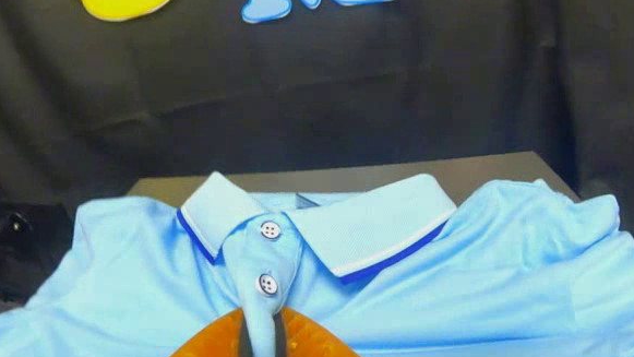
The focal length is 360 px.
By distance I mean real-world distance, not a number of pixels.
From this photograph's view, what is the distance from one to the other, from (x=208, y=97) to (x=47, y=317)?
72.2cm

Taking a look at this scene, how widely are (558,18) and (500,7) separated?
0.502 feet

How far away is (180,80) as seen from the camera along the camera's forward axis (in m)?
0.76

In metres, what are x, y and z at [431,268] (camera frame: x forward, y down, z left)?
(0.169, 0.051, -0.058)

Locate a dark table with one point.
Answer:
[501,168]

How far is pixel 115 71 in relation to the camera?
0.72 metres

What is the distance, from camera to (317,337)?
11.6cm

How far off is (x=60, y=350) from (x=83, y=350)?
0.048 ft

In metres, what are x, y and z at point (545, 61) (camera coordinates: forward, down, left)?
(0.698, -0.308, -0.569)

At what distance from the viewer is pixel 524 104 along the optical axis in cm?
77.6

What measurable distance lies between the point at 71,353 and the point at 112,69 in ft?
2.65

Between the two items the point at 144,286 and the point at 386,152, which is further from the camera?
the point at 386,152

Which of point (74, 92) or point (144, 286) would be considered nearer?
point (144, 286)

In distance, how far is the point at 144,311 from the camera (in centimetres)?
15.4

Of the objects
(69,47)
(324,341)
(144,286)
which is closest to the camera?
(324,341)

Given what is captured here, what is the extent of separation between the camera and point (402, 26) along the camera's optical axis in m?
0.70

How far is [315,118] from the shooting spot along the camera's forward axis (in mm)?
816

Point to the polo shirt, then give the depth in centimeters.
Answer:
[491, 298], 14.2 centimeters

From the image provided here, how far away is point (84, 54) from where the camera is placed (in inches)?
26.84
